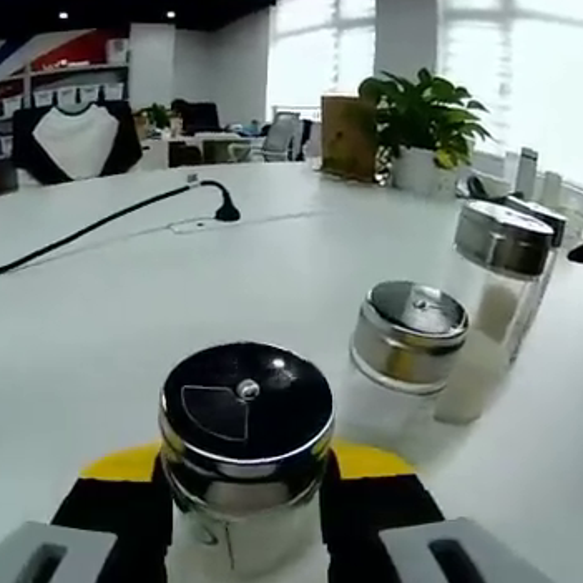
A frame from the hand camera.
> With focus locked on the steel shaker lid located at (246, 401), does the potted plant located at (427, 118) sit in front of the focus or behind the focus?
Behind the focus.
> If you walked around to the far side and faced the camera, would the steel shaker lid be on your left or right relative to the potted plant?
Right.
> From the camera's angle, does the steel shaker lid head right if it's pushed away from the potted plant?
No.
> Sweeping upward from the bottom border of the picture, would the steel shaker lid be reached before the potted plant?
Yes.
